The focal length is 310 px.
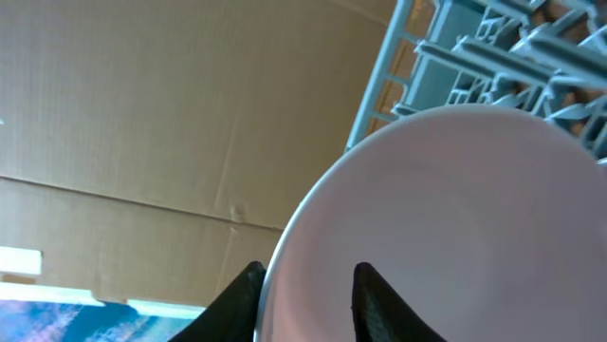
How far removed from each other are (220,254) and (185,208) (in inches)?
4.35

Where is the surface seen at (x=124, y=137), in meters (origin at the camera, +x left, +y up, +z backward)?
(0.278, 0.053, -0.470)

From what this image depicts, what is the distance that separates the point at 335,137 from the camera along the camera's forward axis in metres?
0.521

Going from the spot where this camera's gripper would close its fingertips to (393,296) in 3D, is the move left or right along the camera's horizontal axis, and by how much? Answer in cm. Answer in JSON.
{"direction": "right", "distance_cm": 2.1}

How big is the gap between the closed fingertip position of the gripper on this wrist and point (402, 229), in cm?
4.5

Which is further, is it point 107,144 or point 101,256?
point 101,256

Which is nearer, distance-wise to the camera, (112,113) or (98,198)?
(112,113)

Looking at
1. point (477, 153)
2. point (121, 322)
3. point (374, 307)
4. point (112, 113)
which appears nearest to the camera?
point (374, 307)

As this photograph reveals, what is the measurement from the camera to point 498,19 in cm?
27.6

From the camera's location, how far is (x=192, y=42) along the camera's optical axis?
17.20 inches

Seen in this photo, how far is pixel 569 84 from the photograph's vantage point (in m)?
0.205

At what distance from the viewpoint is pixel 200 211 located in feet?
1.751

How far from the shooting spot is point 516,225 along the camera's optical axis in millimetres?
116

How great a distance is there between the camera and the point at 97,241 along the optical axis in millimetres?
524

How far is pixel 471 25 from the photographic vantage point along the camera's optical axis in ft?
0.977

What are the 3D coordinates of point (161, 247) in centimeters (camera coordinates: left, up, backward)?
(25.7, -13.5, -54.7)

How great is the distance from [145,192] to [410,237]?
494 mm

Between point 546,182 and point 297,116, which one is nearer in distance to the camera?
point 546,182

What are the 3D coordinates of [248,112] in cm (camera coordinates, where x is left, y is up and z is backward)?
(8.9, 9.3, -48.6)

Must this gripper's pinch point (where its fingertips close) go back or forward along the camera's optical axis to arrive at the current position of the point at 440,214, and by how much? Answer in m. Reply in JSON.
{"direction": "forward", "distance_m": 0.022}

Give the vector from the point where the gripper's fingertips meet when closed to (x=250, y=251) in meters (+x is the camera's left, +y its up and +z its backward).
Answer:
(0.102, -0.115, -0.484)

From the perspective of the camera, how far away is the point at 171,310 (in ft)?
1.974

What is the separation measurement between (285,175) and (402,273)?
42.2cm

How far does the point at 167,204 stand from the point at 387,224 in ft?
1.593

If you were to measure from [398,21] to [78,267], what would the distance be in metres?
0.627

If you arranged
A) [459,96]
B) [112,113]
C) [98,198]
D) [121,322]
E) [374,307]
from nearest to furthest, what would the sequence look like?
[374,307] → [459,96] → [112,113] → [98,198] → [121,322]

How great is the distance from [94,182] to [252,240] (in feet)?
0.908
